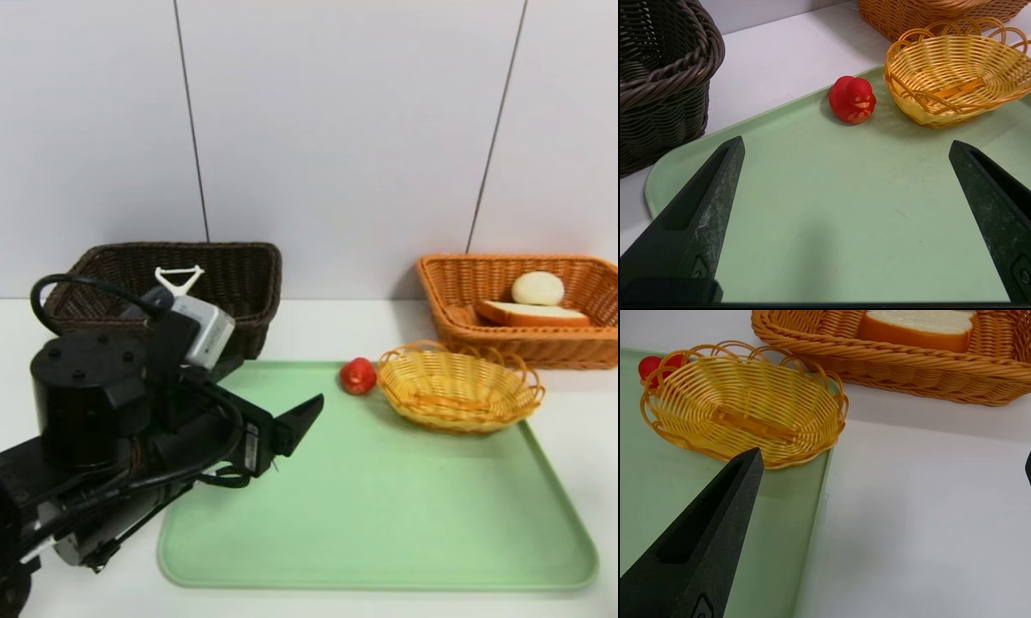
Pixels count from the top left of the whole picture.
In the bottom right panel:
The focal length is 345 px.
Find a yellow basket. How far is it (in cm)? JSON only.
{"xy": [743, 408], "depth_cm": 33.7}
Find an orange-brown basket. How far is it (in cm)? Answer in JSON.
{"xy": [945, 369], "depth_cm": 28.4}
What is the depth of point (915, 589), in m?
0.286
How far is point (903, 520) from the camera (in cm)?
31.1
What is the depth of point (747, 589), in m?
0.282
